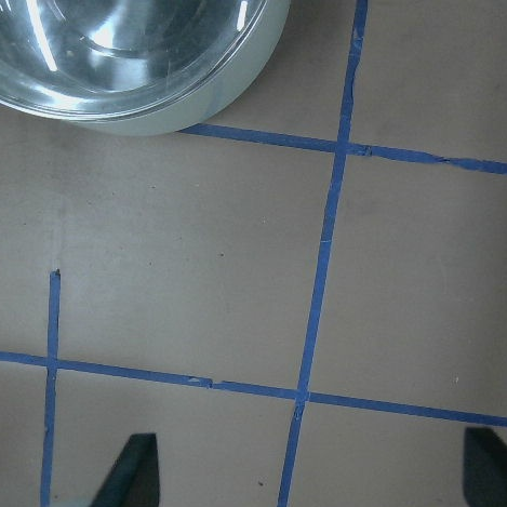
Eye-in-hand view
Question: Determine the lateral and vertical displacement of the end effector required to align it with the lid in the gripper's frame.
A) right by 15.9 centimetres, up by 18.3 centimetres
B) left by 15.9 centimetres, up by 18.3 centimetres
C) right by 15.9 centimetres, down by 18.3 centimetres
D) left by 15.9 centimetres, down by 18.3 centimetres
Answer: B)

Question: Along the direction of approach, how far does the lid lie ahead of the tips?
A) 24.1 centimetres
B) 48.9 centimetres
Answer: A)

